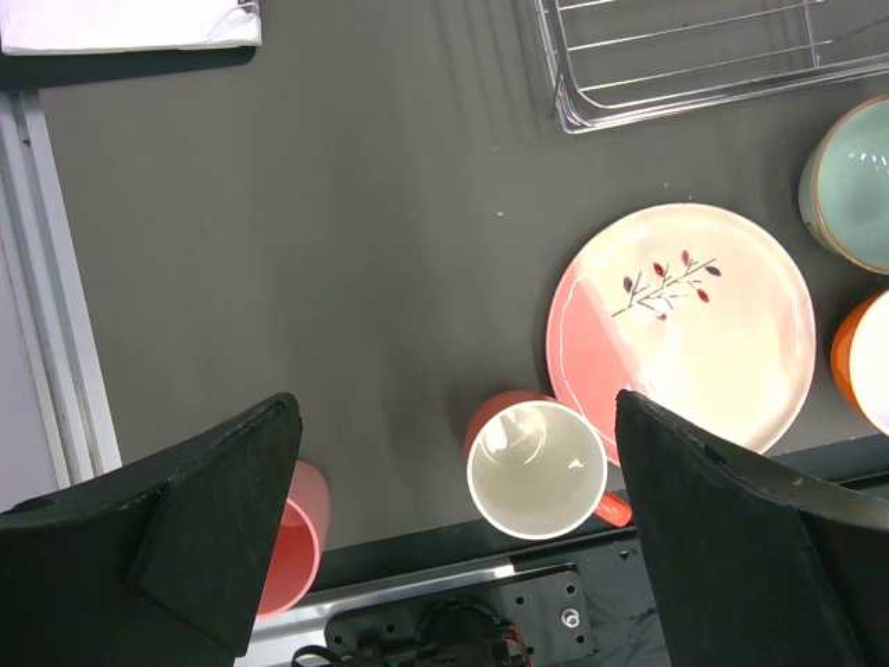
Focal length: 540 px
> In this image, is the cup @ (297,549) less than 19 centimetres from the tips of the fingers?
nope
> How far is the pink-and-cream twig plate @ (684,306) from the end of the gripper fingers? (in centimeters) Roughly is fine. Write numbers in words.
thirty-two centimetres
> How far should the end effector advance along its axis to be level with the orange mug @ (859,360)? (in centimeters) Roughly is fine. Write numbers in words.
sixteen centimetres
> Ignoring left-right and up-down, how far ahead of the fingers along the gripper's axis is the pale mint bowl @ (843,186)? (in centimeters) Roughly is fine. Write numbers in words.
twenty-six centimetres
